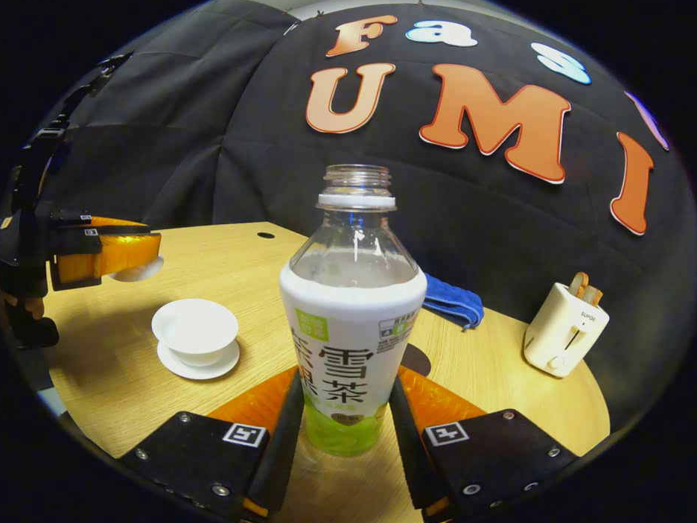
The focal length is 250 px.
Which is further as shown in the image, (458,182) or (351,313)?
(458,182)

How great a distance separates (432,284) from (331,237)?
0.473 m

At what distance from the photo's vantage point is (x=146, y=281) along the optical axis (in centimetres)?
30.1

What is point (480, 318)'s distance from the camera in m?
0.421

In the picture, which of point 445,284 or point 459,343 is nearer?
point 459,343

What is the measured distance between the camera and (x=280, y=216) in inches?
31.52

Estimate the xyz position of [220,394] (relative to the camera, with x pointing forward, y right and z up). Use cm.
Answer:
(17.8, -12.7, -14.9)

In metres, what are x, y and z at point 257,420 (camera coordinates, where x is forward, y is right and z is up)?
(0.076, -0.039, -0.078)

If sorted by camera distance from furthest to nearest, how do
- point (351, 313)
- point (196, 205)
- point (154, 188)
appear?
point (196, 205), point (154, 188), point (351, 313)

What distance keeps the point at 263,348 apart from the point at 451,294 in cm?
38.5

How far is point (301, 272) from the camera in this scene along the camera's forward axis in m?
0.083

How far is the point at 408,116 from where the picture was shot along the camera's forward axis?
19.01 inches

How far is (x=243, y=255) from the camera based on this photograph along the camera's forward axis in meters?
0.513

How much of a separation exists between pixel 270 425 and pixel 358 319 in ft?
0.221

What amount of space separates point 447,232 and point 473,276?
13.6 centimetres

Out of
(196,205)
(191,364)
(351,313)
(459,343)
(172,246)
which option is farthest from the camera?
(196,205)

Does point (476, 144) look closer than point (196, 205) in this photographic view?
Yes

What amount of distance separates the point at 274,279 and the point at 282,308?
100mm

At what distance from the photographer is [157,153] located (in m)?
0.555

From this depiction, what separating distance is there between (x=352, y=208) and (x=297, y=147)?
0.741 meters

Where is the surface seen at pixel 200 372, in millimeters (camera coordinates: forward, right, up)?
(186, -151, -128)

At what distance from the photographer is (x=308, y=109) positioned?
2.057 ft

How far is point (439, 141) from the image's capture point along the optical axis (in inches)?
18.27
